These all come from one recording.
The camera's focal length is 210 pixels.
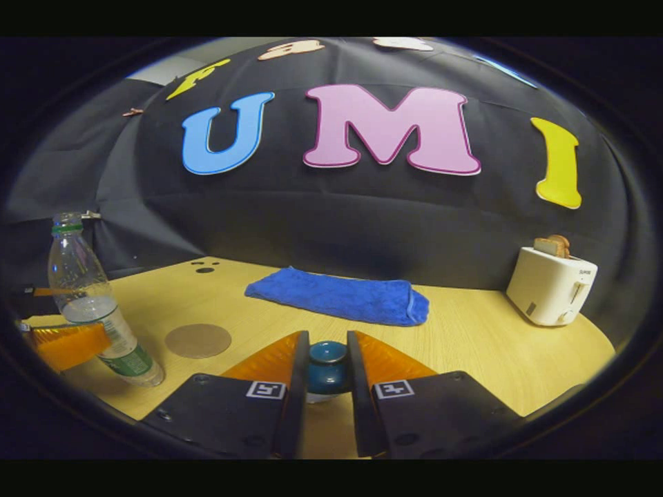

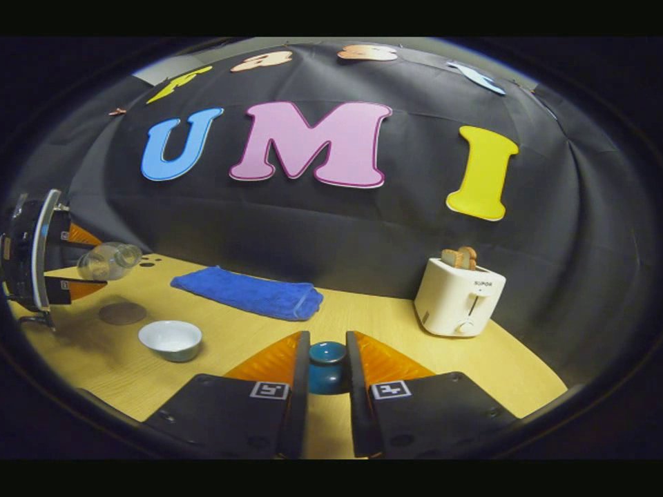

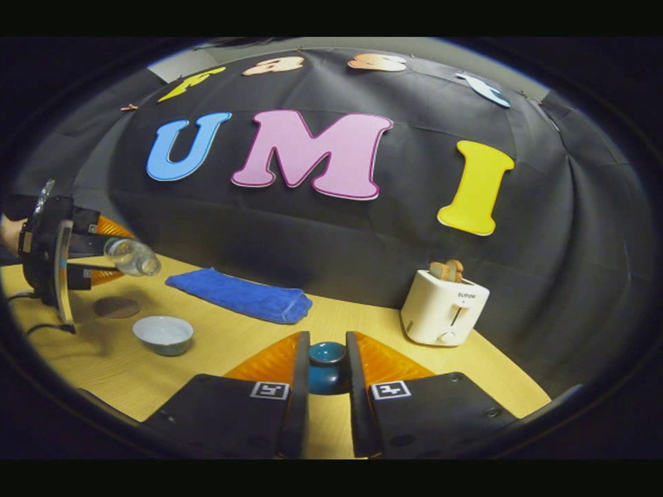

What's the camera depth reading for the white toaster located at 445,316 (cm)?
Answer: The distance between the lens and the white toaster located at 445,316 is 31.9 centimetres.
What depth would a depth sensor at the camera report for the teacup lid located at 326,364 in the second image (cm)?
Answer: The distance from the camera to the teacup lid located at 326,364 in the second image is 10.5 centimetres.
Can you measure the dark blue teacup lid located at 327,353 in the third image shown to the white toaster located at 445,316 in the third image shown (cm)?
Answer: The 3D distance between the dark blue teacup lid located at 327,353 in the third image shown and the white toaster located at 445,316 in the third image shown comes to 30.1 centimetres.
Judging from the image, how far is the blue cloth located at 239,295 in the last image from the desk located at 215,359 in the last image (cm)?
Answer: Straight-line distance, the blue cloth located at 239,295 in the last image to the desk located at 215,359 in the last image: 23.7 centimetres.
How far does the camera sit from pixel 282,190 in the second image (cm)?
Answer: The z-distance from the camera to pixel 282,190 in the second image is 46.7 centimetres.
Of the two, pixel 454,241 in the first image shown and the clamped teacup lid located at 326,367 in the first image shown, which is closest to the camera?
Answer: Between pixel 454,241 in the first image shown and the clamped teacup lid located at 326,367 in the first image shown, the one that comes first in depth is the clamped teacup lid located at 326,367 in the first image shown.
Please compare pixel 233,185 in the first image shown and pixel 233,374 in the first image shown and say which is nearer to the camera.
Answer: Looking at pixel 233,185 in the first image shown and pixel 233,374 in the first image shown, the camera sits closer to pixel 233,374 in the first image shown.
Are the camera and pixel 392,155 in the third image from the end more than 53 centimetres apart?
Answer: no
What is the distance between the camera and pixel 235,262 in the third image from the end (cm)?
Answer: From where the picture was taken, pixel 235,262 in the third image from the end is about 59.7 centimetres away.
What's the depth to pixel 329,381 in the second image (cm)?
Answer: The photo places pixel 329,381 in the second image at a depth of 9.6 centimetres.
